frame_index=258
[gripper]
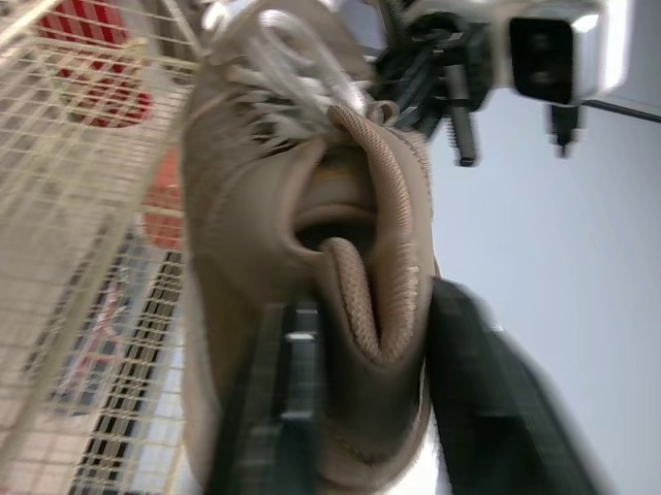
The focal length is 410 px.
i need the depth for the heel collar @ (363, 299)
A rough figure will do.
8 cm
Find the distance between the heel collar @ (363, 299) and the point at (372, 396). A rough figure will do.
2 cm
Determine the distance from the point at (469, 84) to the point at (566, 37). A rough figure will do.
4 cm
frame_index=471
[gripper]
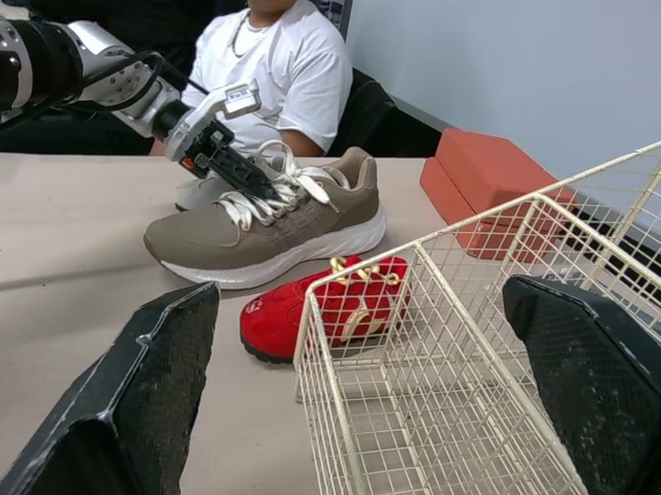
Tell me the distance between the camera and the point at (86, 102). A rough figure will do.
34 cm
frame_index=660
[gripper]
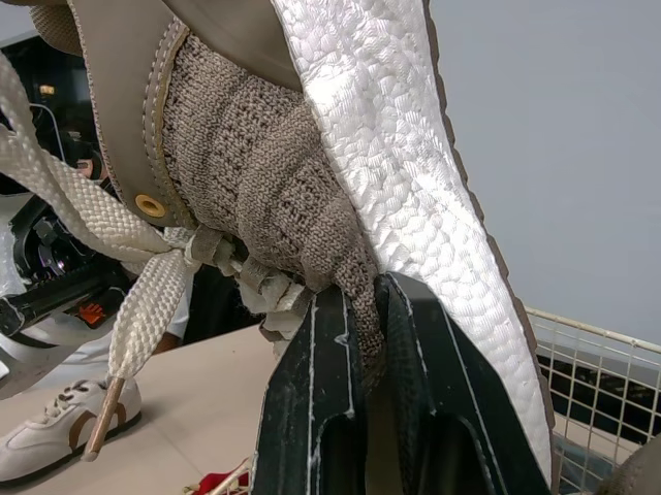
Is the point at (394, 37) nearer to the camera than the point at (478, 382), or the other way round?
the point at (478, 382)
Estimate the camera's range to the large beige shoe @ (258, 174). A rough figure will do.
9 cm
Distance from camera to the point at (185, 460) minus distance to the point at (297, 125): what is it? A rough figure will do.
32 cm
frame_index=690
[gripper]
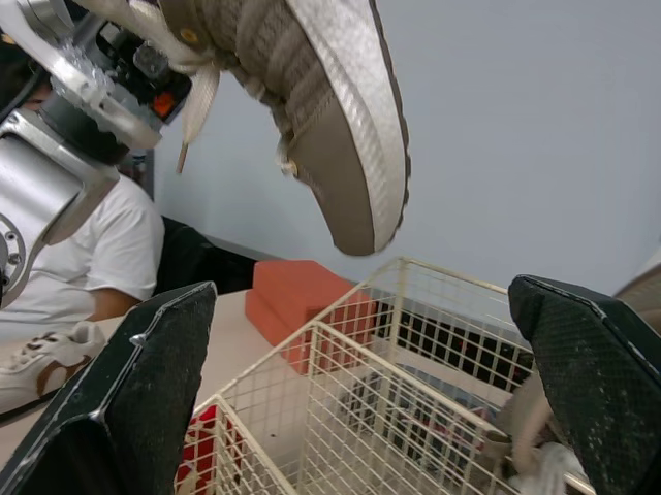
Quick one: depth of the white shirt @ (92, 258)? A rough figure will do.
87 cm
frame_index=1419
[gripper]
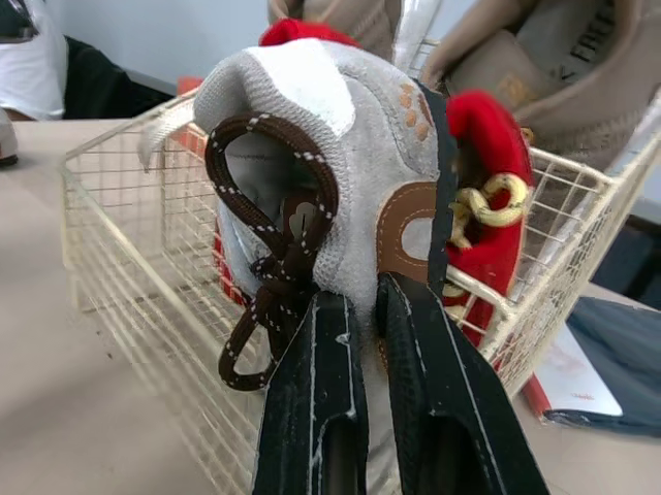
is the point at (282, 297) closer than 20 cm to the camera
yes
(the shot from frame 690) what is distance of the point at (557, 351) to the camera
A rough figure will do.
8 cm
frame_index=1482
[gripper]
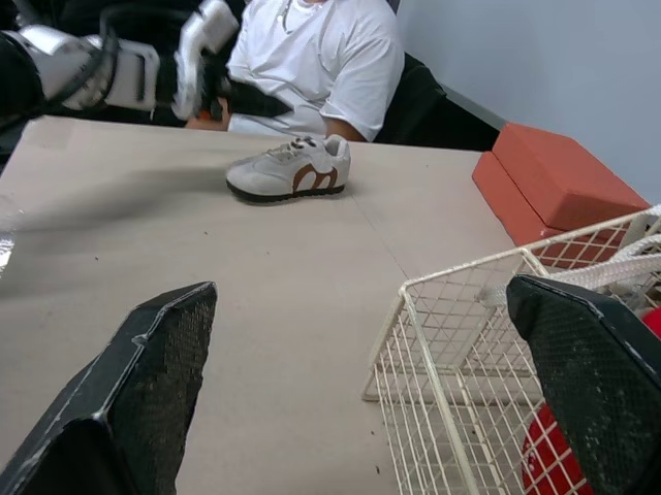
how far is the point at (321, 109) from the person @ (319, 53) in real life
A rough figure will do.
11 cm
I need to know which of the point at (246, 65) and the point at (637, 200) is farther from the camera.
the point at (246, 65)
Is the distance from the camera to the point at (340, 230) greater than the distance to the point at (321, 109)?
no
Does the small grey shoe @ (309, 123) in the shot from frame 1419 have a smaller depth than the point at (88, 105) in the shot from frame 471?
yes
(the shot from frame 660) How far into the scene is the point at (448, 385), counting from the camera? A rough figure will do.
6 cm
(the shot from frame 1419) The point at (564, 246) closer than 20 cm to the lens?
yes
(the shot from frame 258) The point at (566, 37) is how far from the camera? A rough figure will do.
17 cm
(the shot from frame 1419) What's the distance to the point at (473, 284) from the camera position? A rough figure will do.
14 cm
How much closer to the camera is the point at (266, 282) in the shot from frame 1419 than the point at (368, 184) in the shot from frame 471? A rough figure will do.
32 cm
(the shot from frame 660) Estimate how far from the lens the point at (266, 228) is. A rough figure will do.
9 cm
